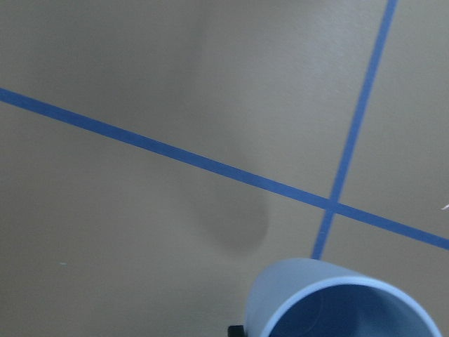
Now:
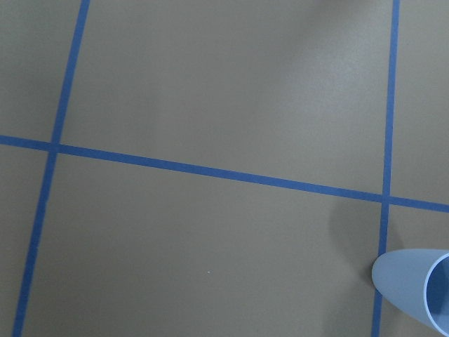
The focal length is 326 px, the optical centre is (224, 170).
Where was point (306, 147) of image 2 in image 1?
[239, 117]
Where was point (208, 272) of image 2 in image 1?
[66, 264]
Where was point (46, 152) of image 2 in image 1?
out of view
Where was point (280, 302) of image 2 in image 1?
[161, 319]
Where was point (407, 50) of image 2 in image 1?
[404, 12]
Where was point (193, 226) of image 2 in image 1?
[56, 198]
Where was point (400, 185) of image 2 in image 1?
[355, 192]
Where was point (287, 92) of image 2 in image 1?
[229, 35]
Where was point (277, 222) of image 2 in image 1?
[178, 212]
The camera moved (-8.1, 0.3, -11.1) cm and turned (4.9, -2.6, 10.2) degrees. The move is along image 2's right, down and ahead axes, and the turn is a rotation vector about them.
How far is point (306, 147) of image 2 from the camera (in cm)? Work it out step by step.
Same point in image 1: (239, 117)
Lens distortion: small
Without the rotation = (239, 117) rotated by (-4.9, 2.6, -10.2) degrees = (246, 142)
Disparity in x = 246 − 306 = -60 px
Pixels from centre = 246 − 224 = 22 px
Depth = (focal length × move right − pixels from centre × move ahead) / disparity = (326 × (-8.1) − 22 × (-11.1)) / (-60) = (-2640.6 − (-244.2)) / (-60) = -2396.4 / (-60) = 39.9 cm
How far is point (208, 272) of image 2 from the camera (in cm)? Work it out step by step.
Same point in image 1: (66, 264)
Lens distortion: small
Without the rotation = (66, 264) rotated by (-4.9, 2.6, -10.2) degrees = (101, 319)
Disparity in x = 101 − 208 = -107 px
Pixels from centre = 101 − 224 = -123 px
Depth = (focal length × move right − pixels from centre × move ahead) / disparity = (326 × (-8.1) − (-123) × (-11.1)) / (-107) = (-2640.6 − 1365.3) / (-107) = -4005.9 / (-107) = 37.4 cm
